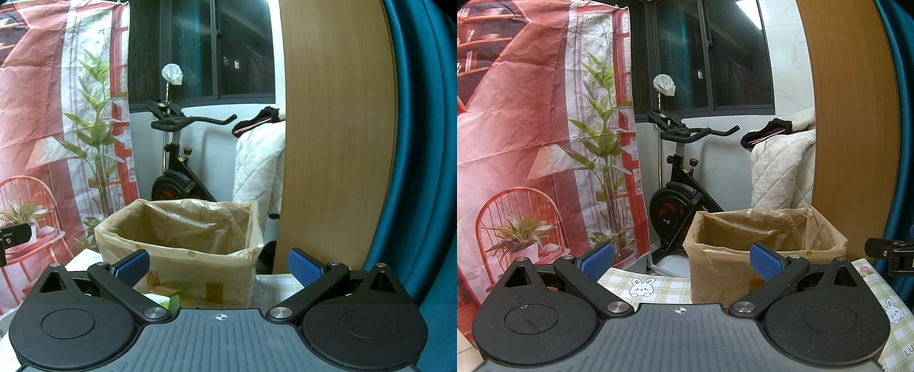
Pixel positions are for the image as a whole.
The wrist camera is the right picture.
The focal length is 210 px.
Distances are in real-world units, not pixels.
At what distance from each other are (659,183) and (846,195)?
4.682 ft

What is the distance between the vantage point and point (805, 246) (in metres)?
0.481

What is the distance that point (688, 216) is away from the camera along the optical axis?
55.16 inches

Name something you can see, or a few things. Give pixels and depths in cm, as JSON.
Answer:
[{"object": "checked worktop", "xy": [657, 286], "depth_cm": 58.7}]

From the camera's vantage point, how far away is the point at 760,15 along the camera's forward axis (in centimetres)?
101.5

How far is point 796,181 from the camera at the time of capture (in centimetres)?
83.3

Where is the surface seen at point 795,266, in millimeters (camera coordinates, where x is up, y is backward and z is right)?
(-34, -86, 52)

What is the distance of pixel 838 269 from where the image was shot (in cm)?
7.5

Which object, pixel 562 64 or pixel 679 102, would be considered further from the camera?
pixel 679 102

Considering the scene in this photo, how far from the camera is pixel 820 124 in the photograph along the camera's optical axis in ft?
1.858

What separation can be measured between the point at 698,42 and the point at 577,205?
1.601 metres

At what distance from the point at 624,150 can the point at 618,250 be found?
0.552 metres

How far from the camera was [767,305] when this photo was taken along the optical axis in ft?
0.198

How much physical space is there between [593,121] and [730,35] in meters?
1.263

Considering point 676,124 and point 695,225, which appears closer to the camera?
point 695,225

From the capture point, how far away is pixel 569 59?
740mm

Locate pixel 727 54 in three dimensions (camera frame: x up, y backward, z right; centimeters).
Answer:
(107.6, -139.8, 34.0)

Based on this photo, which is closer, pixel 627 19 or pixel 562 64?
pixel 562 64
